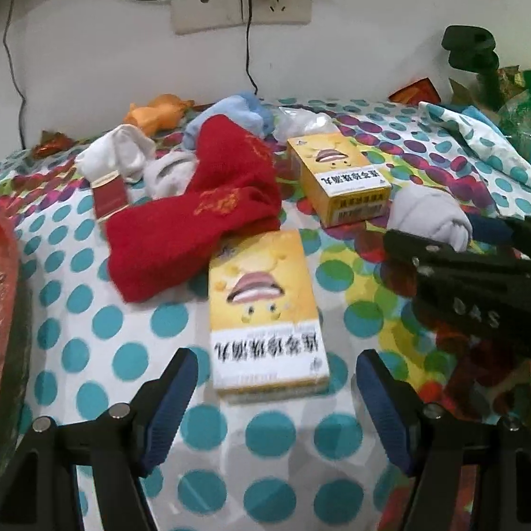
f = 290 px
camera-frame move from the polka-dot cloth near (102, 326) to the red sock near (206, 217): 7.6 cm right, 6.2 cm up and 1.9 cm back
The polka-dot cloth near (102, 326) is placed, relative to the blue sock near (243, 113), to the left in this shot.
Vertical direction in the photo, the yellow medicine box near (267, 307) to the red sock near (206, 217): up.
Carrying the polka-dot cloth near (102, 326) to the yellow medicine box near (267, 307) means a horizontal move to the right in the frame.
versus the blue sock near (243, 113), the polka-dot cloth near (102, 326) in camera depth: closer
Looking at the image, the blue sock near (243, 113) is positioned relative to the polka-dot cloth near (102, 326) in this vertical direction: up.
